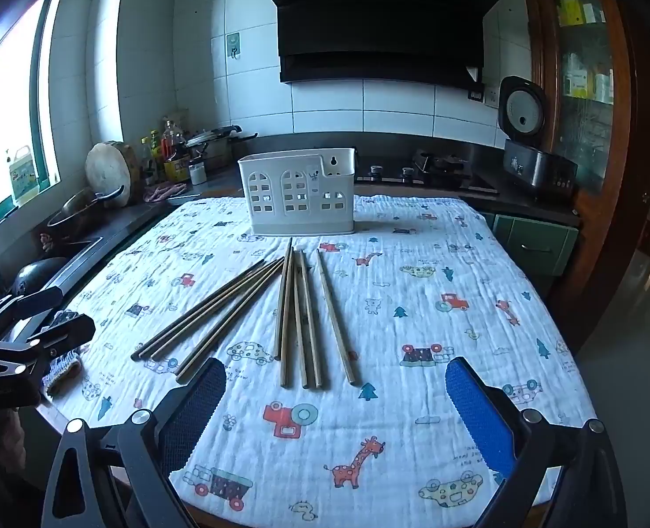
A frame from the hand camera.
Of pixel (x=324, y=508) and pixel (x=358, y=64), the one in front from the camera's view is pixel (x=324, y=508).
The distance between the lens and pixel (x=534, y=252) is 74 centimeters.
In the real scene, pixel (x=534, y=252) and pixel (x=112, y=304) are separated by 115 centimeters, point to point.
